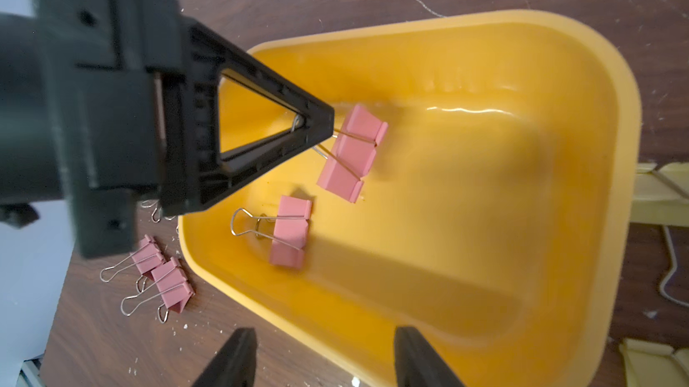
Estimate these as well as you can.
Operator: If the robot picked up the storage box near (632, 106), would it need to carry it left or right to reach the held pink clip?
Robot: left
Operator: Is advancing the gripper 14 cm enough to take its fingertips past the held pink clip? (Y/N)
Robot: Y
Operator: Tell me whether the held pink clip has to head closer to the camera or farther from the camera to reach the storage box near (632, 106).
Robot: closer
